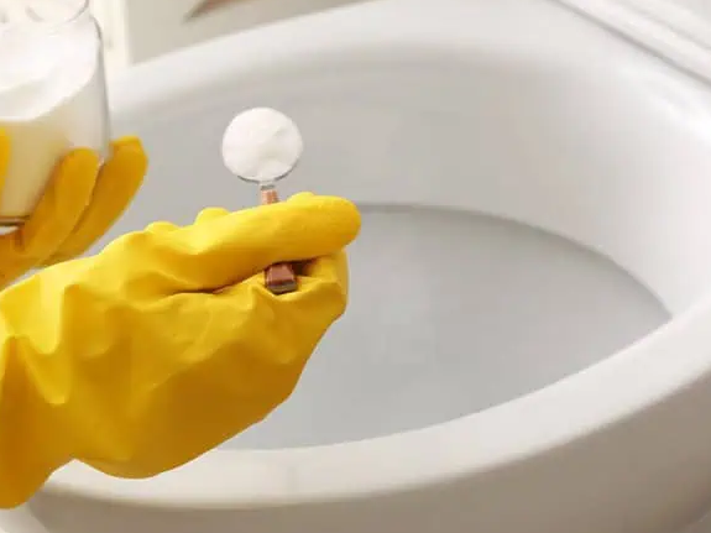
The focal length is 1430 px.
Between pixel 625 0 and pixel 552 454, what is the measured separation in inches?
15.1

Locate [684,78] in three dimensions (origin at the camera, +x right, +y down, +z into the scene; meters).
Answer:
(0.20, -0.12, 0.88)

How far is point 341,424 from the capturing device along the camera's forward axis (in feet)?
3.06

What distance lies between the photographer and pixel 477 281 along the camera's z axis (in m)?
0.97

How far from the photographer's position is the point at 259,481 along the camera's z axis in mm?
625

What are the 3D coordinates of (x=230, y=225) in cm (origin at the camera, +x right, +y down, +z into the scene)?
(-5, -2, 60)

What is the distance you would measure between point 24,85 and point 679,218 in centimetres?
41

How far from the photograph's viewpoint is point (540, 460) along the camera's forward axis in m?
0.65

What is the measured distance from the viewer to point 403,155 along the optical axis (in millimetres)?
957

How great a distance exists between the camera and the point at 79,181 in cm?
66

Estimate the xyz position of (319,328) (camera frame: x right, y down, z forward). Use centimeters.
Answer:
(-2, 3, 60)

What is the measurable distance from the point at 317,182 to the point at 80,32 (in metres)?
0.31

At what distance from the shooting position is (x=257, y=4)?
1103 mm

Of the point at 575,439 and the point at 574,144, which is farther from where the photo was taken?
the point at 574,144

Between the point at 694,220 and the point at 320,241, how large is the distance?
0.32m

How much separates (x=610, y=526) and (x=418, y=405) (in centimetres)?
25

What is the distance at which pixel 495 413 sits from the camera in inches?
26.0

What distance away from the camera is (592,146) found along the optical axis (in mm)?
914

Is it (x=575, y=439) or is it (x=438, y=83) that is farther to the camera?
(x=438, y=83)
